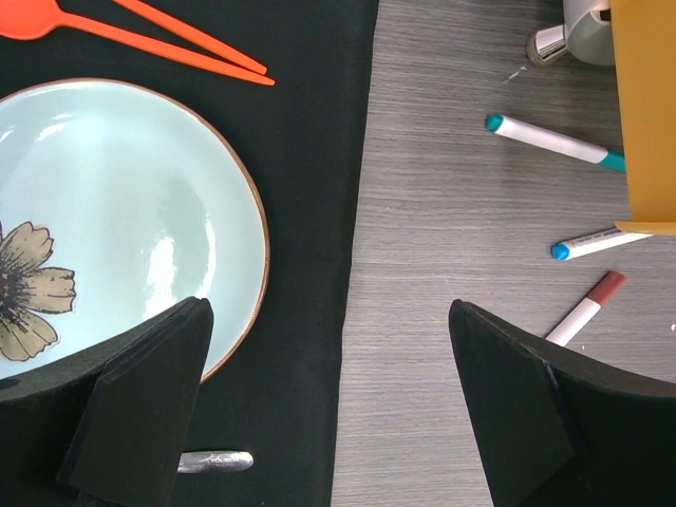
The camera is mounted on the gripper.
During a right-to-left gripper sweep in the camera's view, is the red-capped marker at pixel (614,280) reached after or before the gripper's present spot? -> before
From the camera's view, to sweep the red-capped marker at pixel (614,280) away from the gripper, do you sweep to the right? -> yes
